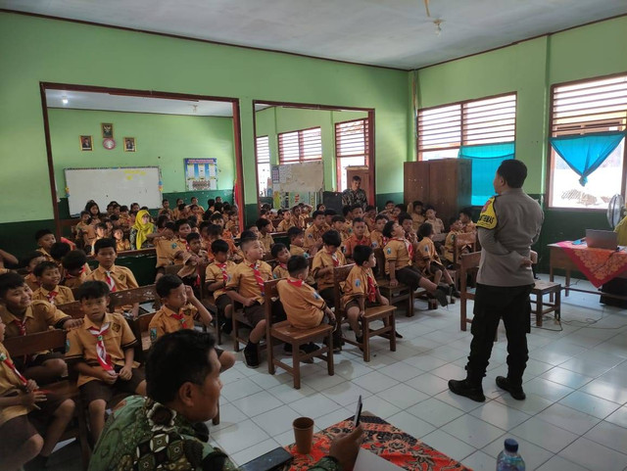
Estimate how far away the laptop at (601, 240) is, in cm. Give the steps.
Endpoints: (585, 238), (617, 240)
Physical span: about 35.9 cm
Span in the image = sqrt((617 - 585)^2 + (240 - 238)^2) = 32 px
Focal length: about 440 px
Distance = focal length * physical span / span in the image = 440 * 35.9 / 32 = 493.6 cm
